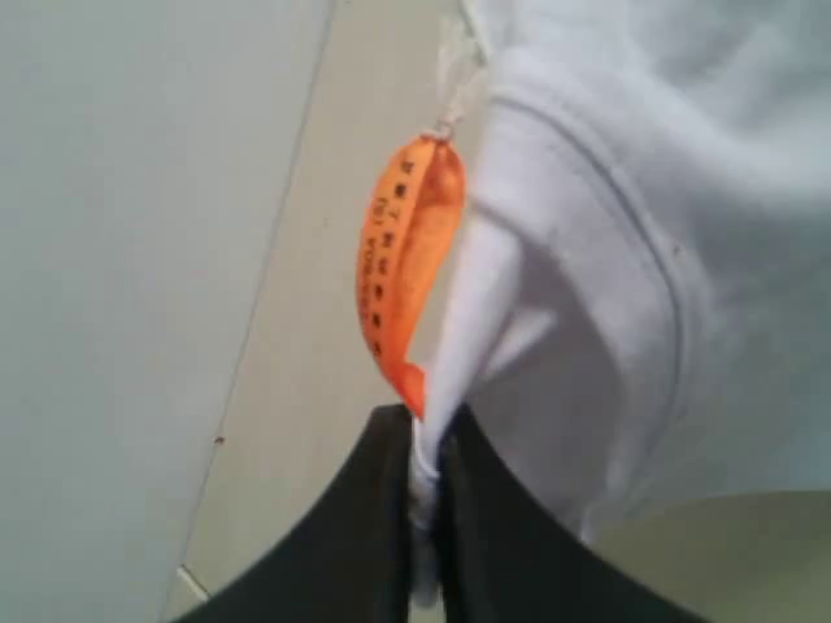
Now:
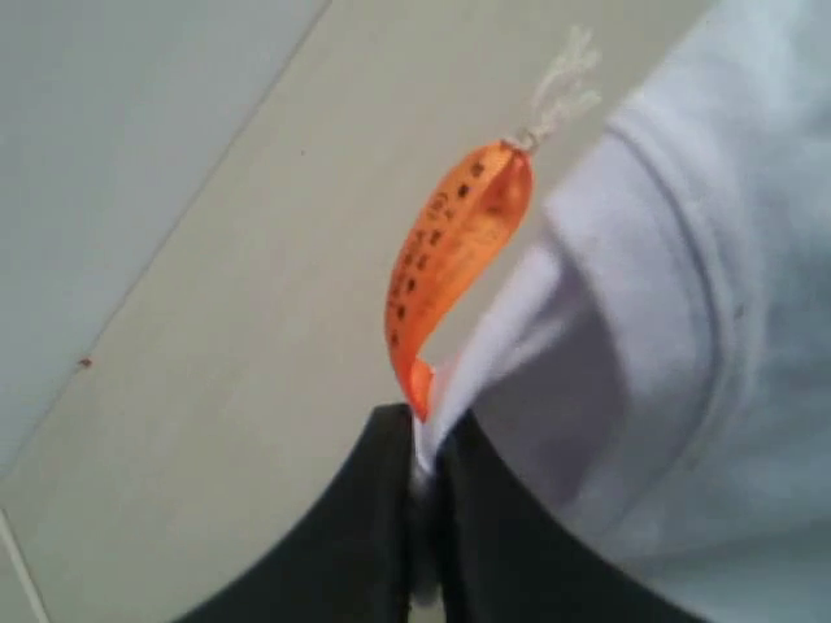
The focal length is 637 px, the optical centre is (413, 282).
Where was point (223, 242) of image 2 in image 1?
[292, 310]
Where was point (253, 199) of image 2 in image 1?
[303, 270]
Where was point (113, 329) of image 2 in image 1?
[234, 406]
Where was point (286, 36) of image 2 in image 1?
[286, 141]
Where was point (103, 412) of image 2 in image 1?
[247, 471]
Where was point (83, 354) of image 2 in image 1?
[216, 434]
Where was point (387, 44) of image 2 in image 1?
[361, 120]
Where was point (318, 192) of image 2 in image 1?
[349, 248]
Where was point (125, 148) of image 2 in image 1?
[199, 267]
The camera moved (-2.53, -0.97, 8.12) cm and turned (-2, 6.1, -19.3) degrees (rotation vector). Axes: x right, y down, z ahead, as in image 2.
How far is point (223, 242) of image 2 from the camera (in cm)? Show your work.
Match in image 1: (292, 310)
Lens distortion: small
Without the rotation = (292, 310) rotated by (2, -6.1, 19.3) degrees = (222, 234)
Parallax in y = 234 - 242 = -8 px, too small to triangulate
Depth: about 37.6 cm
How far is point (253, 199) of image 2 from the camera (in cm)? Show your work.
Match in image 1: (303, 270)
Lens distortion: small
Without the rotation = (303, 270) rotated by (2, -6.1, 19.3) degrees = (247, 199)
Parallax in x = 247 - 253 = -6 px, too small to triangulate
Depth: about 37.0 cm
